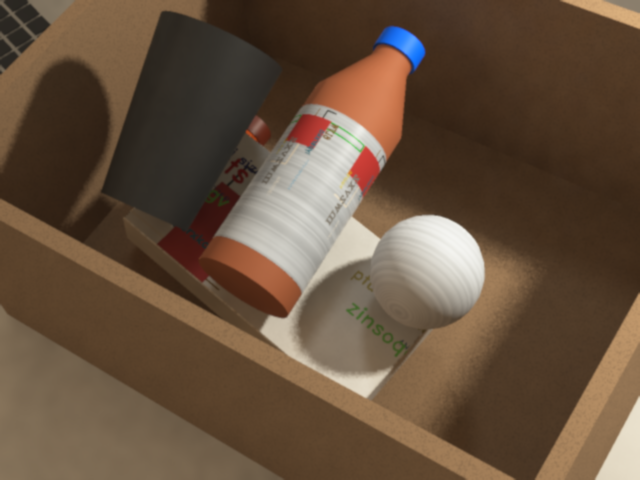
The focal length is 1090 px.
Prompt: what depth is the ball at (427, 272) at
Response: Around 60.3 centimetres

Prompt: At what distance from the camera does the cup at (186, 117) appear?
Response: Around 61.7 centimetres

Prompt: I'd like the distance from the camera to the bottle at (314, 179).
Response: Around 61.9 centimetres

